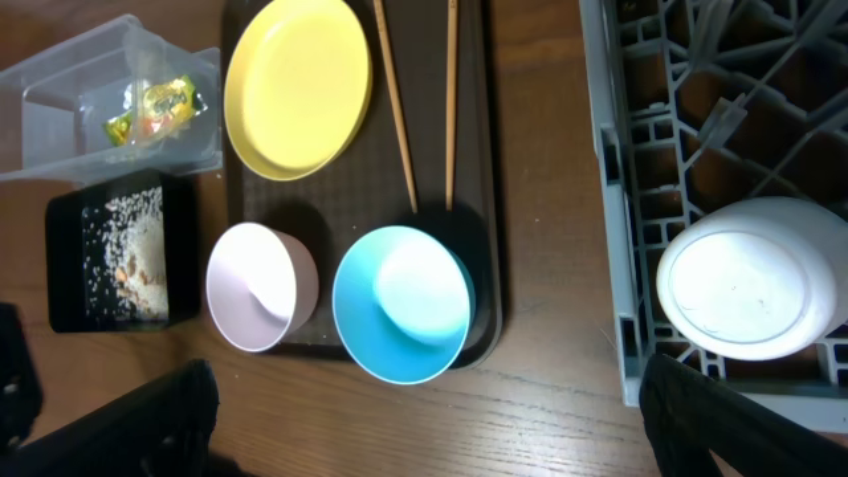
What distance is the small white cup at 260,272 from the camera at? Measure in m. 0.442 m
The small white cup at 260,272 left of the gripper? Yes
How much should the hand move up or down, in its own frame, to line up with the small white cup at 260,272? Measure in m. Down by 0.146 m
